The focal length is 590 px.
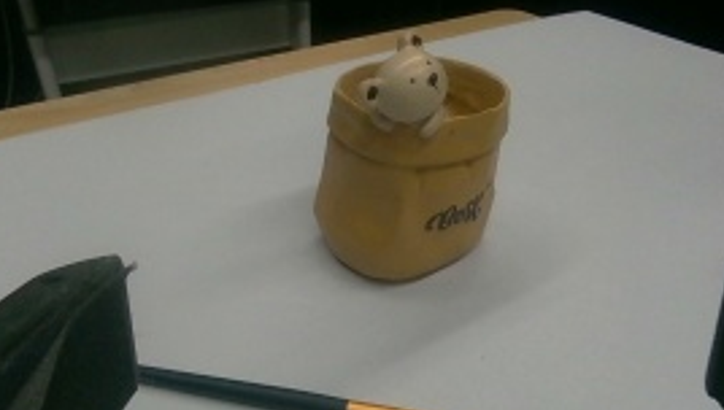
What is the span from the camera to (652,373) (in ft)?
0.739

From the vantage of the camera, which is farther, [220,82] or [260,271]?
[220,82]

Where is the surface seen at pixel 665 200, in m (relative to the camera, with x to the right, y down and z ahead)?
(0.173, -0.002, 0.333)

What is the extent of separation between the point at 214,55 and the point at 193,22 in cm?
11.4

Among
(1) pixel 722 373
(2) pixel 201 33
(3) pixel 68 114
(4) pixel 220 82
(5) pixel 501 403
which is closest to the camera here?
(1) pixel 722 373

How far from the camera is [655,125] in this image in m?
0.417

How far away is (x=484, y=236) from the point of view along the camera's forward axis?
298 mm

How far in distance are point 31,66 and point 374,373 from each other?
5.382 feet

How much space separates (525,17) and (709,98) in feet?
0.891

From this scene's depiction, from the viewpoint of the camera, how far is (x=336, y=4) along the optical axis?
6.408 ft

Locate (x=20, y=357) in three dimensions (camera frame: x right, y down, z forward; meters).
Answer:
(-0.037, 0.016, 0.062)

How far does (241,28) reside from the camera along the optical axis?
72.23 inches

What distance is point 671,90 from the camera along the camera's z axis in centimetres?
47.2

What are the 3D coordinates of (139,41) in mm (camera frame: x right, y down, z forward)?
(-626, -456, 1680)

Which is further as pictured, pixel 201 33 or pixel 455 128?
pixel 201 33

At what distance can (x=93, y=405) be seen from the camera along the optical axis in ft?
0.245

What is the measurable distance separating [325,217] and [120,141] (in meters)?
0.174

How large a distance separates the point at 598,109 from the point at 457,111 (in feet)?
0.661

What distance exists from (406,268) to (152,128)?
0.716 feet

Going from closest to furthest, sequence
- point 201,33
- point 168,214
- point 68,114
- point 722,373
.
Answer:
1. point 722,373
2. point 168,214
3. point 68,114
4. point 201,33

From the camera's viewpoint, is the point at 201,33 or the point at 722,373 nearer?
the point at 722,373

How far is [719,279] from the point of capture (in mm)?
276

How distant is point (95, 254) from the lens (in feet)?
0.901
